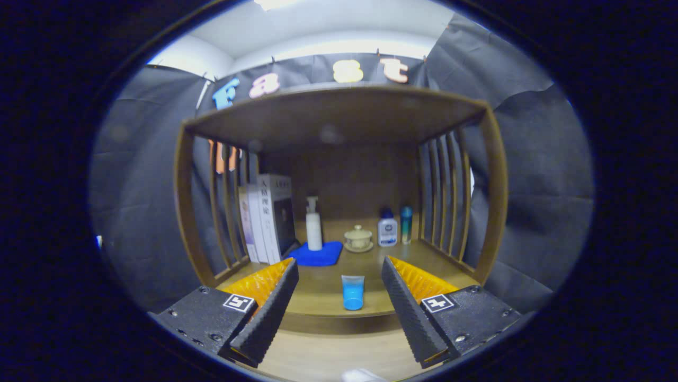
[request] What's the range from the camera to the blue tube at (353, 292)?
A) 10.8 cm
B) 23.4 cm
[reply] B
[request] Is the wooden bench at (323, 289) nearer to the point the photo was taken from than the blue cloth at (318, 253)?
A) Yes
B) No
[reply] A
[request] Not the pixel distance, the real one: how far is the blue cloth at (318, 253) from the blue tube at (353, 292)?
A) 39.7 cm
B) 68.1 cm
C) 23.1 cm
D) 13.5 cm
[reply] C
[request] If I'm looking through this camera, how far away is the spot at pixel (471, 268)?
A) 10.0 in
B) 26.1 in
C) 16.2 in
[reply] A
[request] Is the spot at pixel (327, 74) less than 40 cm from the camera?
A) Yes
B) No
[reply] B
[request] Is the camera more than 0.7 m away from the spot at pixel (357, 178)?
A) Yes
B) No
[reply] B
